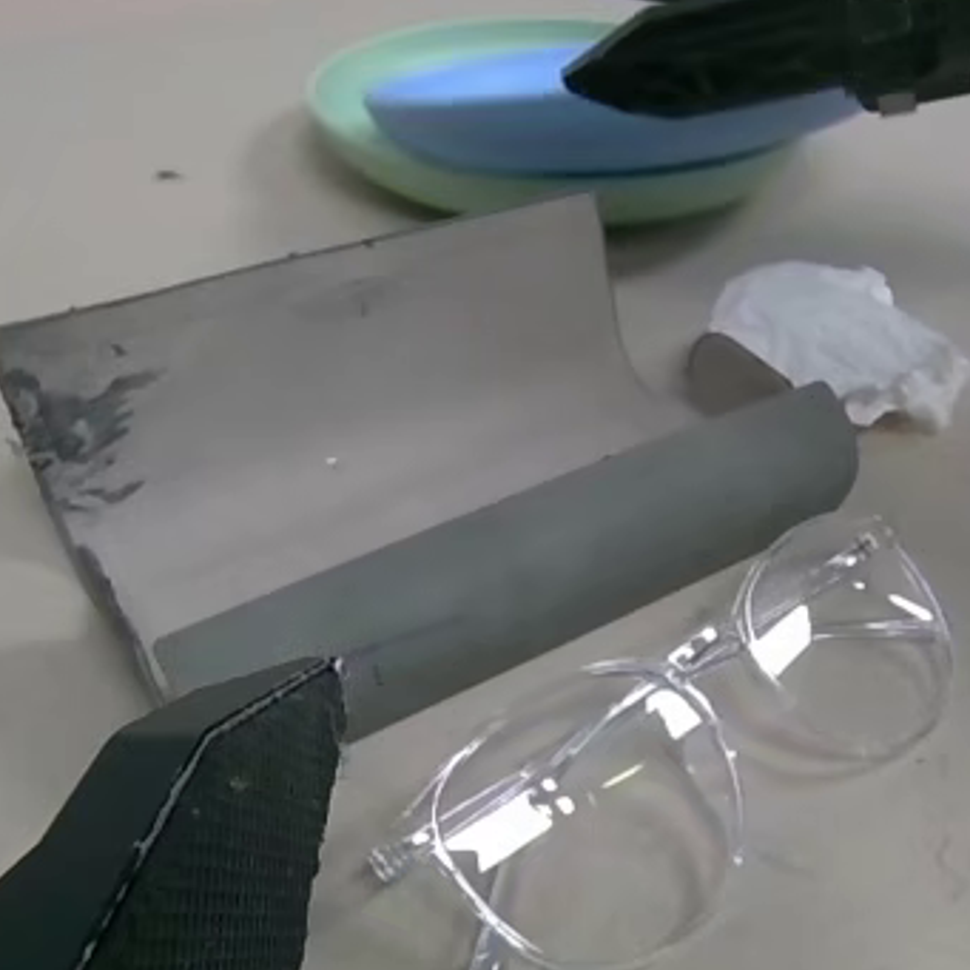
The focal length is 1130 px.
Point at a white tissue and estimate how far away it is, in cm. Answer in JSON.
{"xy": [814, 322], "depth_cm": 27.9}
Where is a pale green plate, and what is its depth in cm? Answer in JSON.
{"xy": [649, 197], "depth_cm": 35.5}
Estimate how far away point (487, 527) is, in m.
0.209
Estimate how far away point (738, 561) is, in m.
0.247
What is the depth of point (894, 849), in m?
0.194
